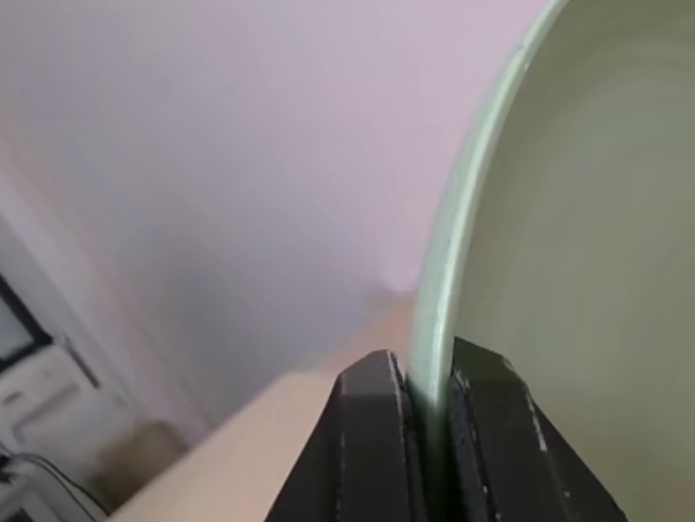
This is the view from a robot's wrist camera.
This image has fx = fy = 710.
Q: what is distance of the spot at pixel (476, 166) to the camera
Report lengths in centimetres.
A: 9
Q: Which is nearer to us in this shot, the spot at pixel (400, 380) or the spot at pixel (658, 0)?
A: spot at pixel (400, 380)
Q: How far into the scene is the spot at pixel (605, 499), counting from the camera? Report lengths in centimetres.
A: 6
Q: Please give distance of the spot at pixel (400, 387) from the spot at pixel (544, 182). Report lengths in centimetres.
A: 6
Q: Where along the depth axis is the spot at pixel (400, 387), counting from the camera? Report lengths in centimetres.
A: 8
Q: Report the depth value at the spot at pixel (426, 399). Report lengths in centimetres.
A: 8
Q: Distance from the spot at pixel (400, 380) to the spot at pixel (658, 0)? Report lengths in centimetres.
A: 9
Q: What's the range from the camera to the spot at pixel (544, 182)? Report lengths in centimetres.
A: 12
